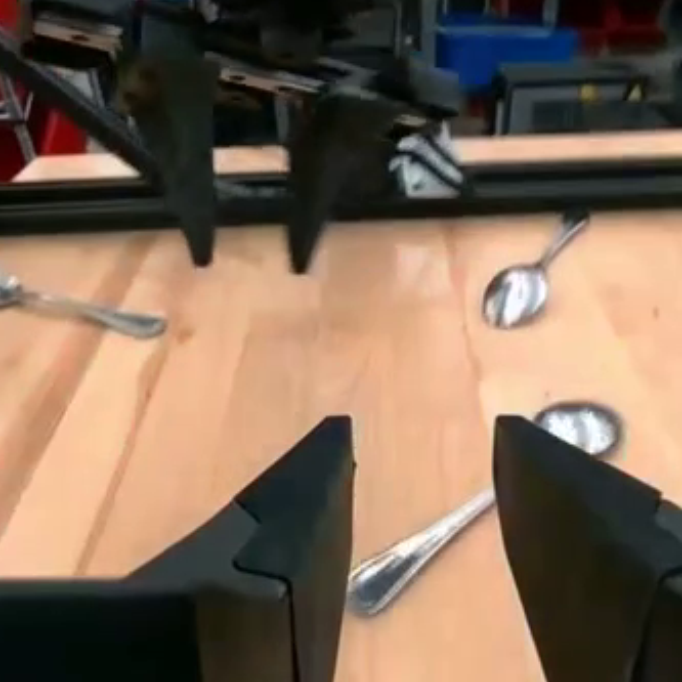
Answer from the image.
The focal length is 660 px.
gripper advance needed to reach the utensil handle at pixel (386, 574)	12.6 cm.
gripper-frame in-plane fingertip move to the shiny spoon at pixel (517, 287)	9.1 cm to the right, 7.7 cm down.
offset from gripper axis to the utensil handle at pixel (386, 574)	0.2 cm to the left, 13.9 cm down.
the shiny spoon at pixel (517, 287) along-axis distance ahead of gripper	32.7 cm.
